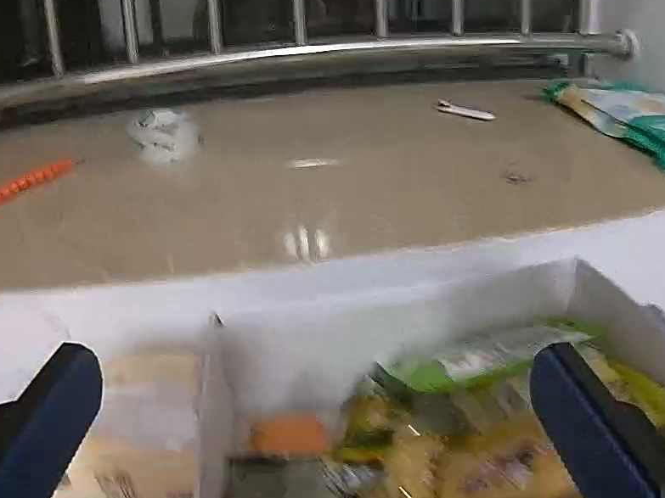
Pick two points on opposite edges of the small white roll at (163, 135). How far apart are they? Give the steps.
Real size ≈ 8.4 cm
Opposite edges: (131, 138), (199, 133)
Apparent size = sqrt((199 - 131)^2 + (138 - 133)^2) = 68 px
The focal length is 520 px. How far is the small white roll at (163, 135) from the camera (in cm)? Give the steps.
Distance from the camera = focal length * real size / apparent size = 520 * 8.4 / 68 = 64.2 cm
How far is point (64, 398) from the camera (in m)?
0.090
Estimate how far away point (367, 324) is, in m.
0.358
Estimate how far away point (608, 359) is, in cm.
30.4
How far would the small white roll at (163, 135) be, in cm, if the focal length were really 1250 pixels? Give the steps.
Distance from the camera = focal length * real size / apparent size = 1250 * 8.4 / 68 = 154.4 cm
